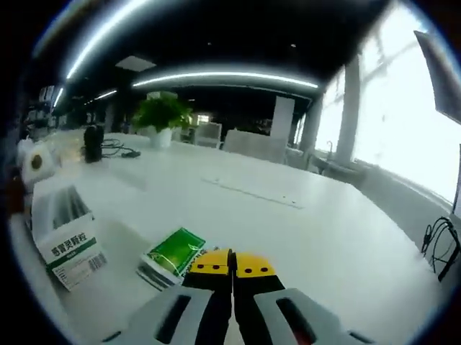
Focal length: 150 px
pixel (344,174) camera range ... 124 cm
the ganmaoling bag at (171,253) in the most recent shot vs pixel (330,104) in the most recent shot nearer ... The ganmaoling bag at (171,253) in the most recent shot
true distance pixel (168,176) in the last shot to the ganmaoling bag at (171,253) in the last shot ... 31 cm
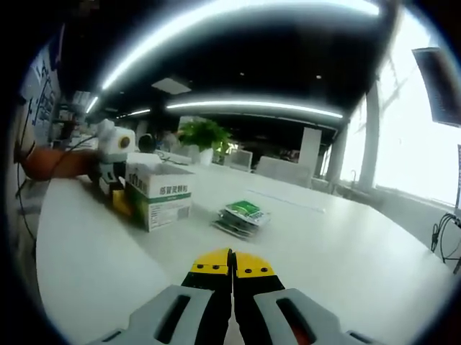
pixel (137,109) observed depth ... 409 cm
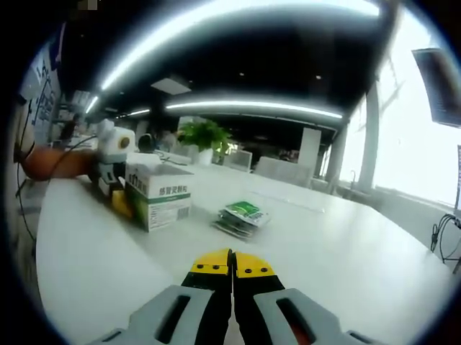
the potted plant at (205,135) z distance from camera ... 89 cm
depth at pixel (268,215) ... 26 cm
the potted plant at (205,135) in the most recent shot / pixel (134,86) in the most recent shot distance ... 422 cm
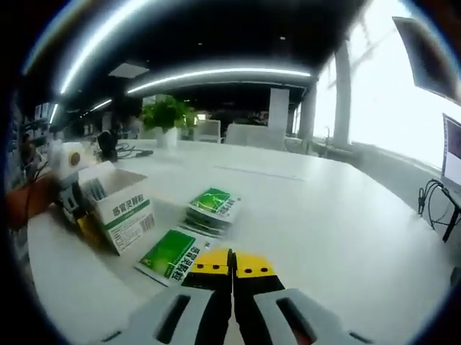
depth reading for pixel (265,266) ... 8 cm
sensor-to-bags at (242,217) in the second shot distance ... 22 cm
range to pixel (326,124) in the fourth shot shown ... 257 cm
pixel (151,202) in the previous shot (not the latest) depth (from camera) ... 15 cm
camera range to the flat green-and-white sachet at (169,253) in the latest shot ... 14 cm
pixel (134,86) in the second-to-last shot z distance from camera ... 304 cm
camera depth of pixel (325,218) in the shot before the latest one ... 37 cm
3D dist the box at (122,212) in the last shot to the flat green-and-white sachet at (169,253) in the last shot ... 7 cm
